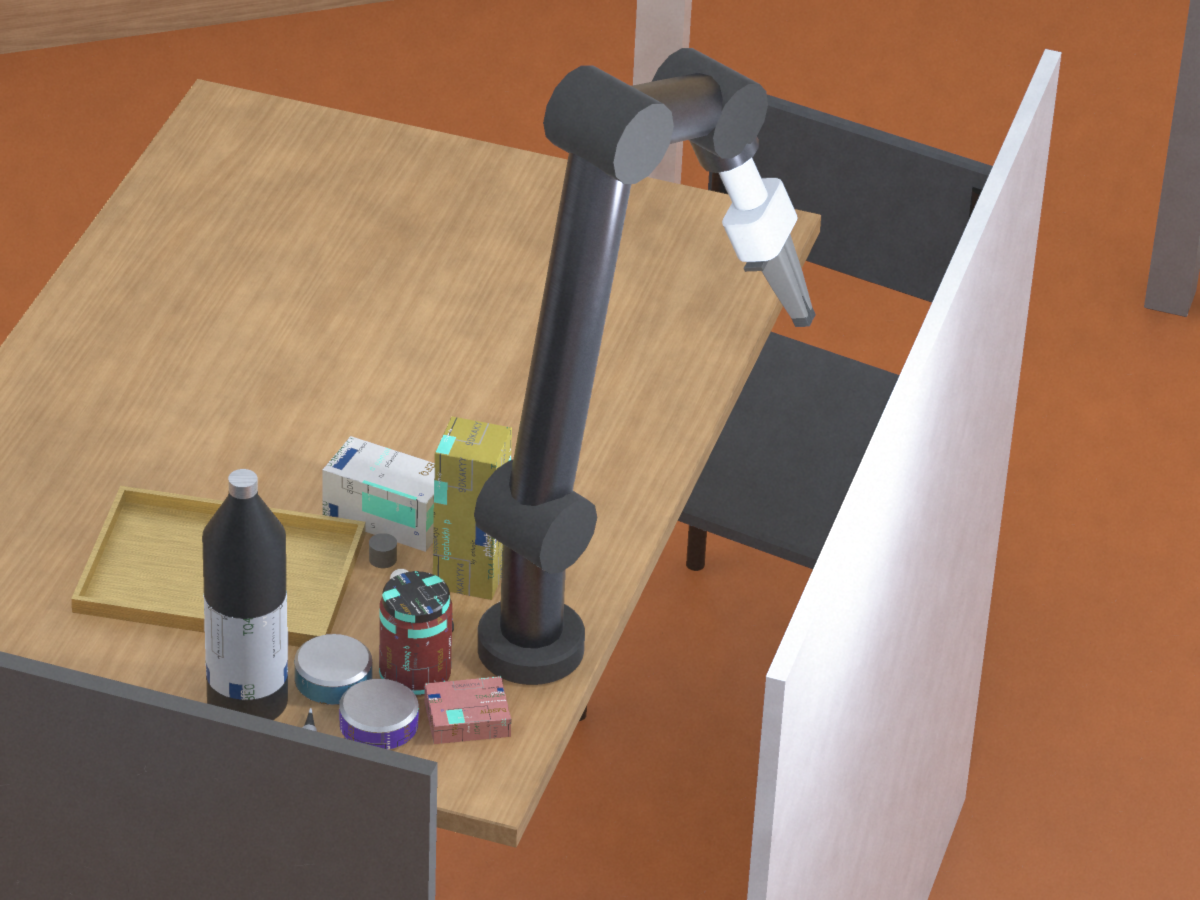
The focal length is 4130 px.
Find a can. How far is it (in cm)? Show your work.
Location: (379, 713)
Opposite edges: (339, 714), (417, 714)
Apparent size = 417 - 339 = 78 px
Actual size: about 8.4 cm
Distance from the camera = focal length * actual size / apparent size = 4130 * 8.4 / 78 = 444.8 cm
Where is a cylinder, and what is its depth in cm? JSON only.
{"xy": [382, 550], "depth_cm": 465.2}
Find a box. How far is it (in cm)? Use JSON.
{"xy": [456, 504], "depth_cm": 455.6}
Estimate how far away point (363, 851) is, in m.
3.98
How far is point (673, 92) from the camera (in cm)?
431.9
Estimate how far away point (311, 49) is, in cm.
718.5
